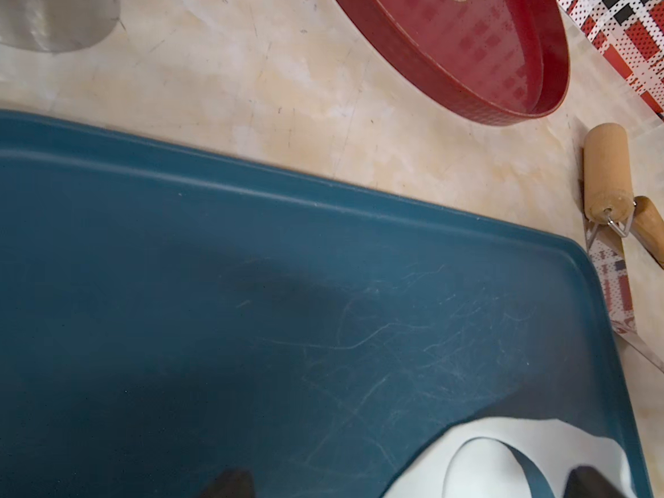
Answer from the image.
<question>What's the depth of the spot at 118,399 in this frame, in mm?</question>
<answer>About 131 mm</answer>
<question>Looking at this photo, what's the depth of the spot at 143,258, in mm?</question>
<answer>About 149 mm</answer>
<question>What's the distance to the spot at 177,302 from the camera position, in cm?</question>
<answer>About 14.8 cm</answer>
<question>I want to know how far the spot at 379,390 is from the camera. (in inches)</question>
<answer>About 6.7 in</answer>
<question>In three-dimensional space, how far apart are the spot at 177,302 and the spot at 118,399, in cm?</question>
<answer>About 3.3 cm</answer>
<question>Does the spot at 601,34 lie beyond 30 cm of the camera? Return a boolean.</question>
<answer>True</answer>
